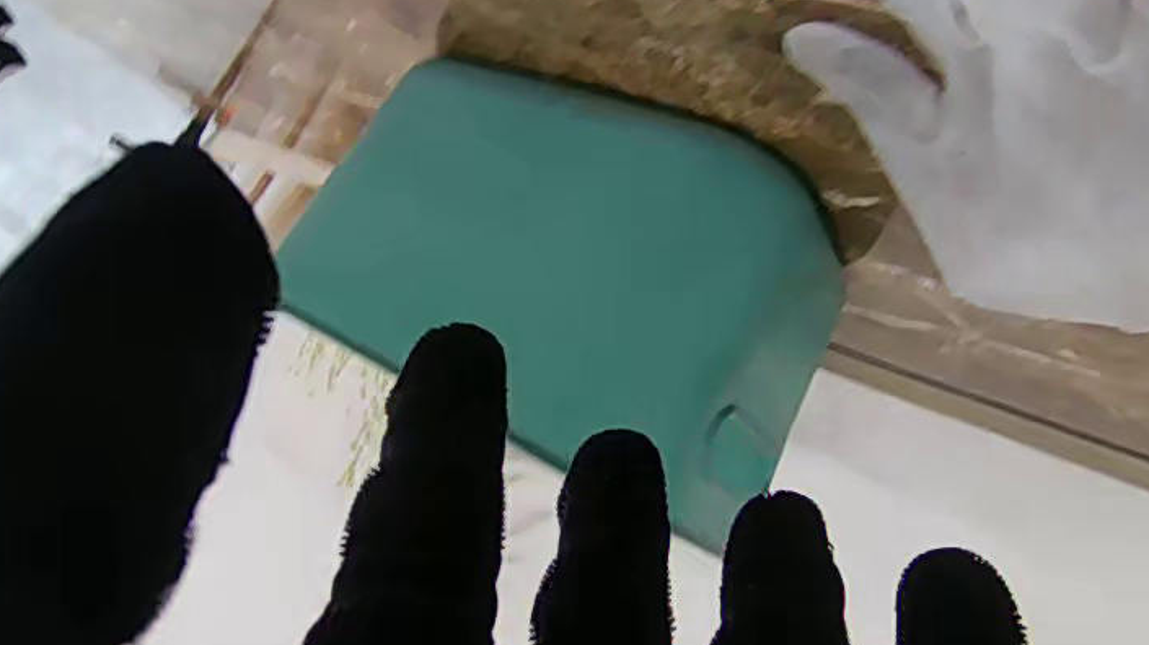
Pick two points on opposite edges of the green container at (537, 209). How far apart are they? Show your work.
True span ≈ 23.3 cm
Edges: (364, 137), (805, 390)
Span in the image = √((805 - 364)² + (390 - 137)²) = 508 px
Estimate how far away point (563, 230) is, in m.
0.35
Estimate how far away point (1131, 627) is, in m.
0.49
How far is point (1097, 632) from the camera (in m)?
0.49
